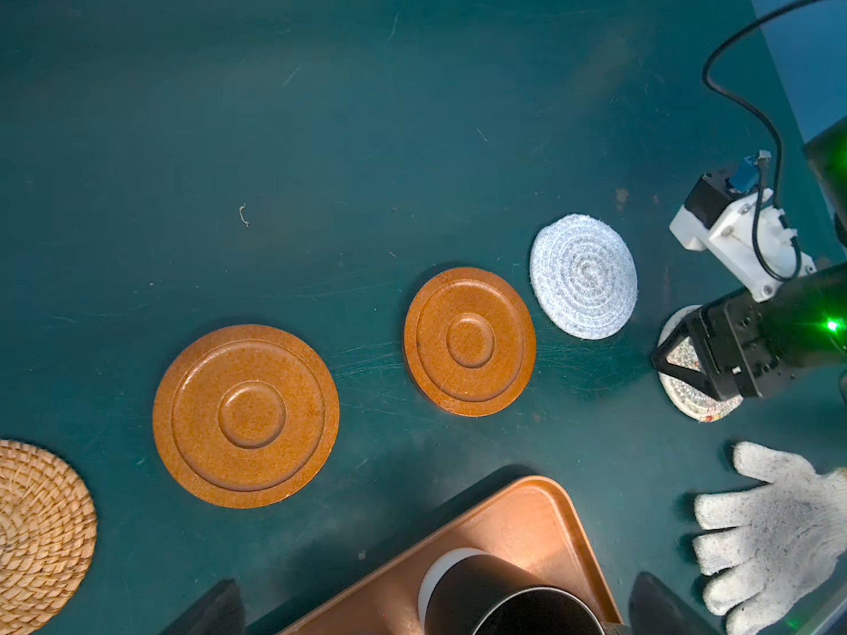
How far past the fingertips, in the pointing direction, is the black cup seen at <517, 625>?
10.0 centimeters
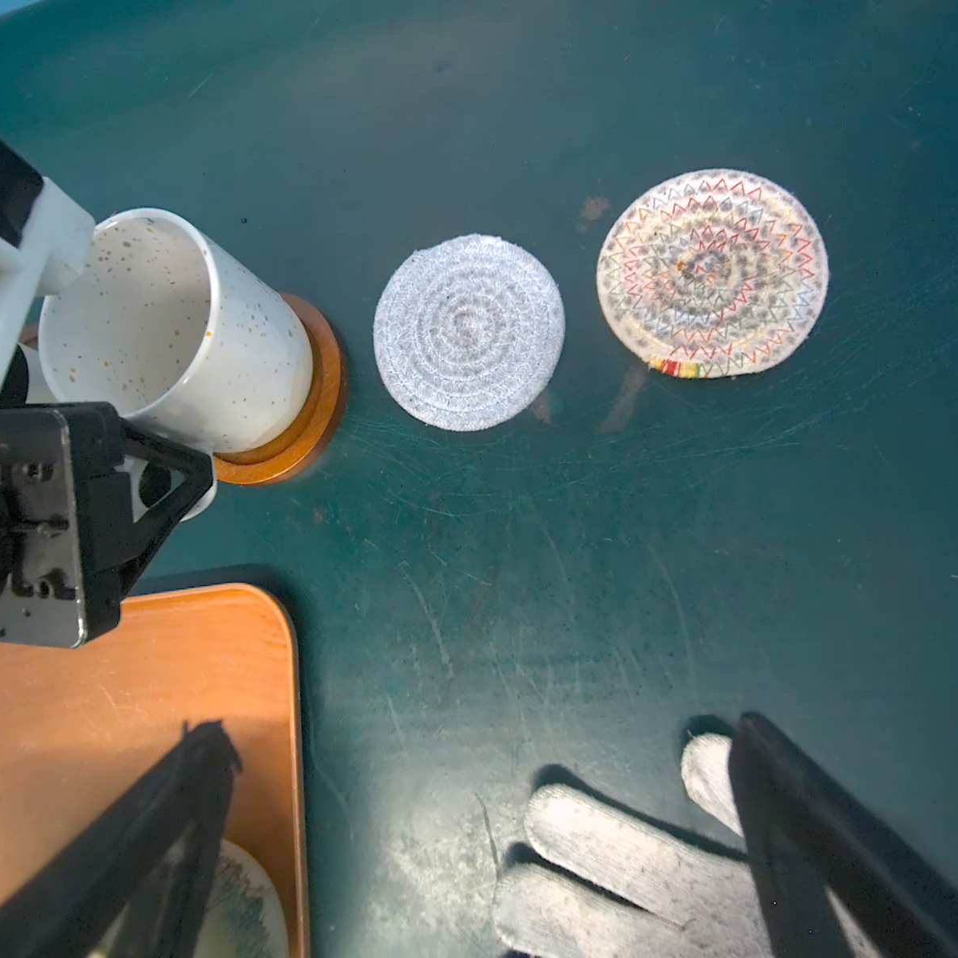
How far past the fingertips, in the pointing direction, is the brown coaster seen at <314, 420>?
21.3 centimeters
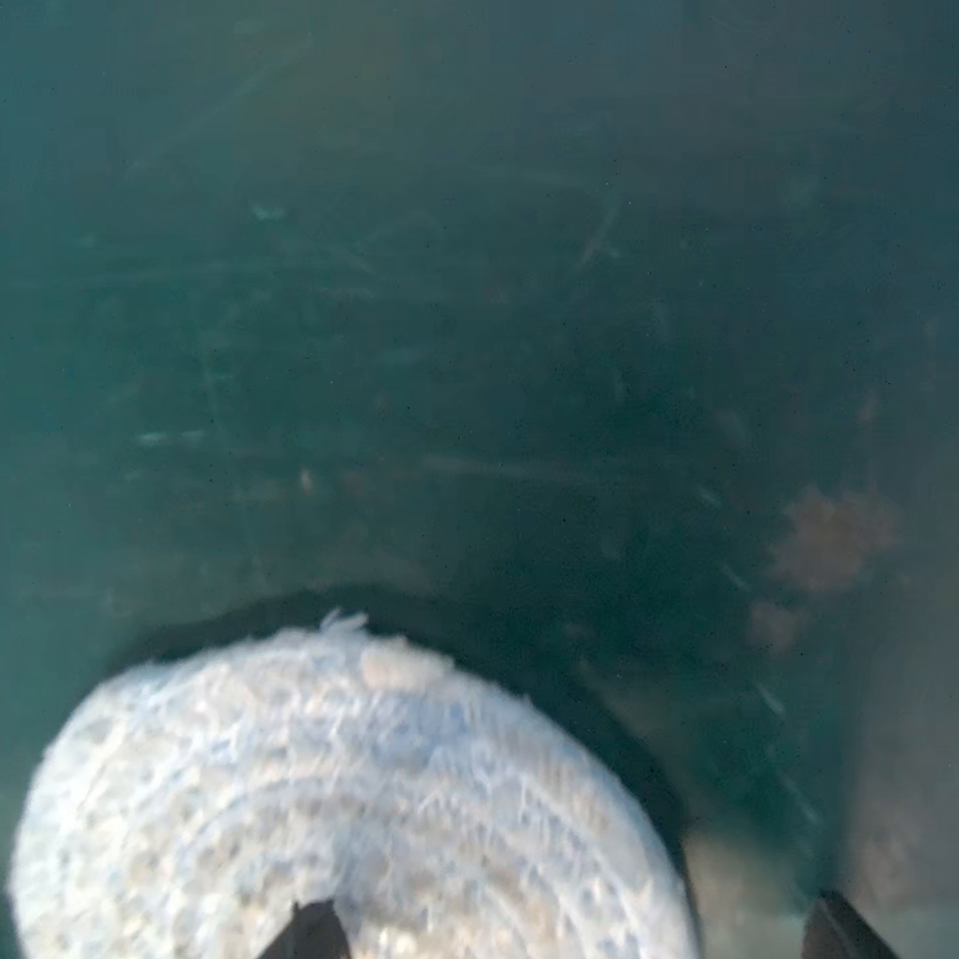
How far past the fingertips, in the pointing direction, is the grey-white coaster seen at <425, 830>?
0.8 centimeters
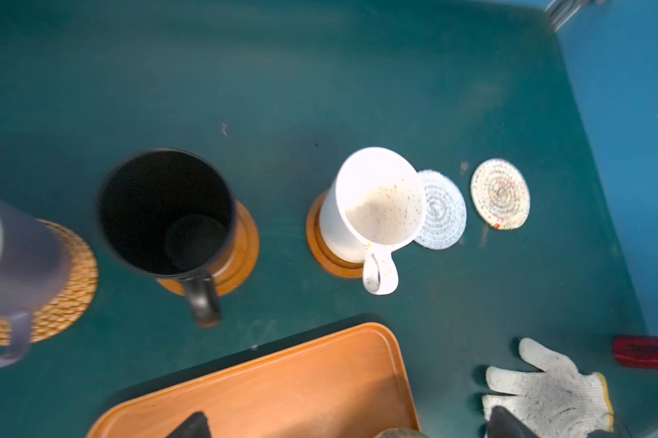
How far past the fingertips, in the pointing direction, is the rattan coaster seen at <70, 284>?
16.1 centimeters
